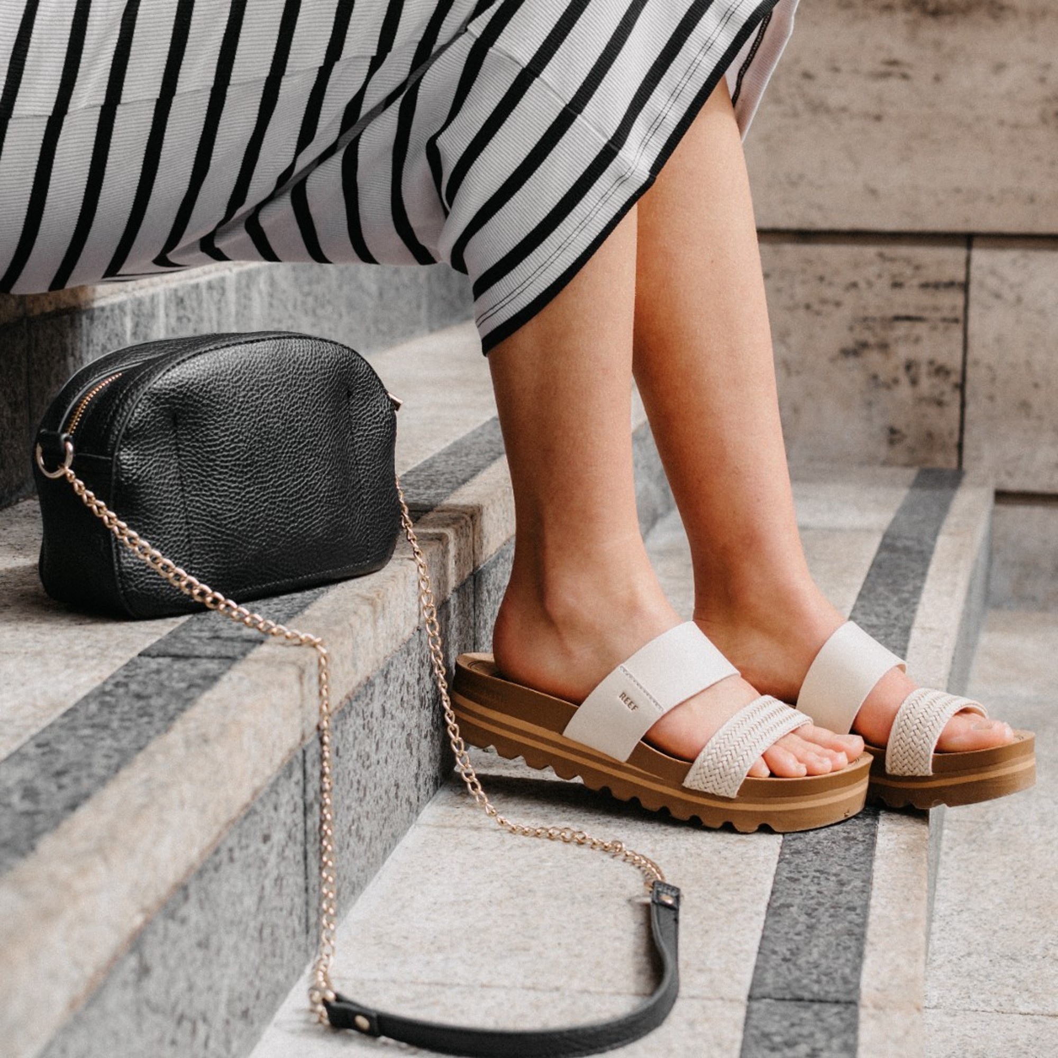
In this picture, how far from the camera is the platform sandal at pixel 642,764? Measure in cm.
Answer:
around 141.0 centimetres
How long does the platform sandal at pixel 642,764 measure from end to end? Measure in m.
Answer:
around 0.247 metres
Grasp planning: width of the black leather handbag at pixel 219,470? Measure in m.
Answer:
around 0.198 metres
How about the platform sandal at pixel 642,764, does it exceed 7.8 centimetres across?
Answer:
yes
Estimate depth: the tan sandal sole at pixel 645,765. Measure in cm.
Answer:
around 140.9 centimetres
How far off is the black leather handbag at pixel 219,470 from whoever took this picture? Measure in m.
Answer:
around 1.323 metres
